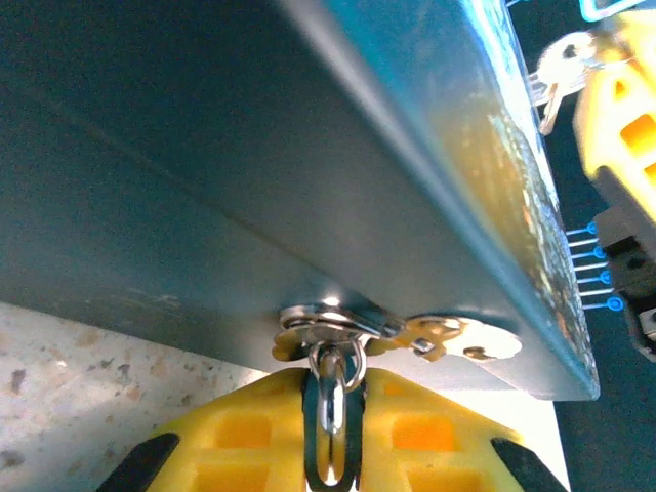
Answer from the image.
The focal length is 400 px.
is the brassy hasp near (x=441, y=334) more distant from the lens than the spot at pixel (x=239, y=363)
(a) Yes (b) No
b
